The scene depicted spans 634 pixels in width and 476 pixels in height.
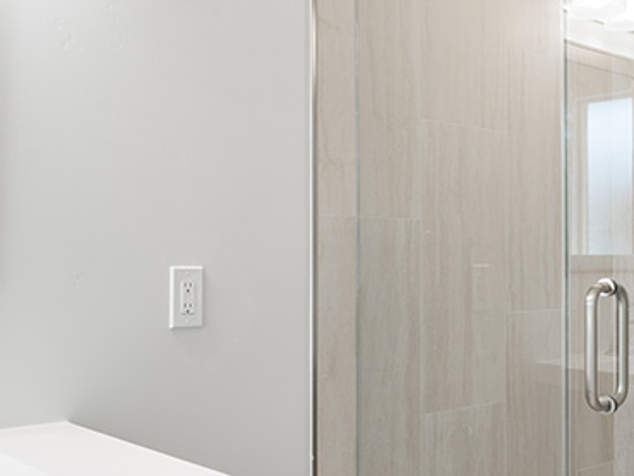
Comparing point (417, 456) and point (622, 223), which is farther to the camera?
point (417, 456)

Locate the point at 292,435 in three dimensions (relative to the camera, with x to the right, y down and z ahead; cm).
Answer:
(-6, 45, 182)

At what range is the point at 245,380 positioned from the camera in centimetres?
172

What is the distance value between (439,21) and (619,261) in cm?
64

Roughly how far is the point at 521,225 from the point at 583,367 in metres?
0.30

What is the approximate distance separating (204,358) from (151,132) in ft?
1.56

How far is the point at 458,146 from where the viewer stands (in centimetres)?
179

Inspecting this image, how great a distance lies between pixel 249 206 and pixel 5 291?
583 millimetres

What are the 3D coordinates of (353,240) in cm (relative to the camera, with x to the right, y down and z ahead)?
(8, 1, 195)

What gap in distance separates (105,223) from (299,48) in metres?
0.65

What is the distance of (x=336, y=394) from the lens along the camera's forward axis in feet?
6.28

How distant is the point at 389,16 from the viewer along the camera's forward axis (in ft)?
6.17

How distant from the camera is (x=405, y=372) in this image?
73.9 inches

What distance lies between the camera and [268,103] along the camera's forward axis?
1.77 meters

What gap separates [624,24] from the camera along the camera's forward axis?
1.55m

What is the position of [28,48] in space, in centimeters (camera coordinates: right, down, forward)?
(-51, -34, 137)

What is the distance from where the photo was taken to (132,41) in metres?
1.52

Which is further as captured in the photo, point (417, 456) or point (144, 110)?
point (417, 456)

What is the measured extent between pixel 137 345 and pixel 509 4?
40.2 inches

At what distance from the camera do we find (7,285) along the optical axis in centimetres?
133
